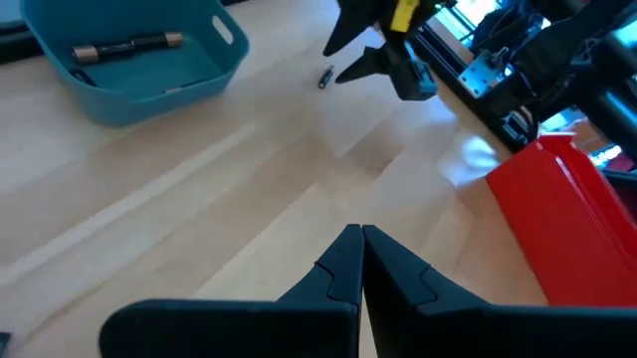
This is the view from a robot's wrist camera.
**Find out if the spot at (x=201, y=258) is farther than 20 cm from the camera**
Yes.

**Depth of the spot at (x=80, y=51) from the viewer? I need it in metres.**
0.275 m, roughly.

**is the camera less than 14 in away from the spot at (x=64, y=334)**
Yes.

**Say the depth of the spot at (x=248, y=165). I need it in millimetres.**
About 316 mm.

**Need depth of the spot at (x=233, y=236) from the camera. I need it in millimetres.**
Maybe 279 mm.

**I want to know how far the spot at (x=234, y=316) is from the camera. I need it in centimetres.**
It's 3.5 cm away.

